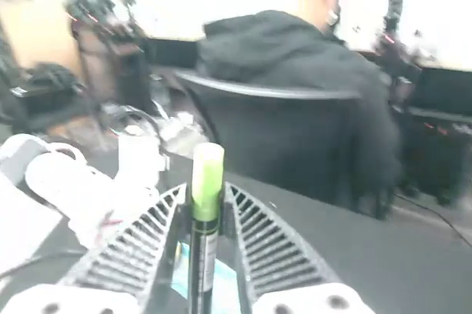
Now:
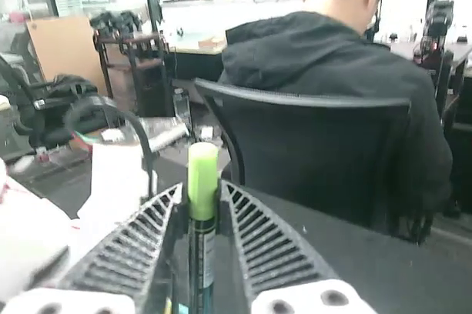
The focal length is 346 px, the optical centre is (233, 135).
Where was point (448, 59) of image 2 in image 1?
[403, 52]
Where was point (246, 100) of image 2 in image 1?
[224, 92]
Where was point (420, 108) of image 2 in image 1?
[372, 99]
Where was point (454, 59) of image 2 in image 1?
[409, 52]
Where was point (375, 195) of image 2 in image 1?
[335, 174]
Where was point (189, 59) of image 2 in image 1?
[164, 45]
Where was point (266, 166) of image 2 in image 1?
[242, 150]
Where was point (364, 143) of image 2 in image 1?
[325, 129]
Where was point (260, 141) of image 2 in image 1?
[236, 127]
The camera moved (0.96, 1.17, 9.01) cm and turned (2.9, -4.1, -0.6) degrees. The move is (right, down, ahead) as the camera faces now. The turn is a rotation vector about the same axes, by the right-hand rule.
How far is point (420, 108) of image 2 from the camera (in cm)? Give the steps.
Same point in image 1: (372, 99)
Lens distortion: small
Without the rotation = (372, 99) rotated by (-2.9, 4.1, 0.6) degrees = (401, 117)
Parallax in x = 401 − 420 = -19 px
Pixels from centre = 401 − 233 = 168 px
Depth = (focal length × move right − pixels from centre × move ahead) / parallax = (346 × 0.96 − 168 × 9.01) / (-19) = (332.16 − 1513.68) / (-19) = -1181.52 / (-19) = 62.2 cm
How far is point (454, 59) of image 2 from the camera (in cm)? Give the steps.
Same point in image 1: (409, 52)
Lens distortion: small
Without the rotation = (409, 52) rotated by (-2.9, 4.1, 0.6) degrees = (440, 69)
Parallax in x = 440 − 454 = -14 px
Pixels from centre = 440 − 233 = 207 px
Depth = (focal length × move right − pixels from centre × move ahead) / parallax = (346 × 0.96 − 207 × 9.01) / (-14) = (332.16 − 1865.07) / (-14) = -1532.91 / (-14) = 109.5 cm
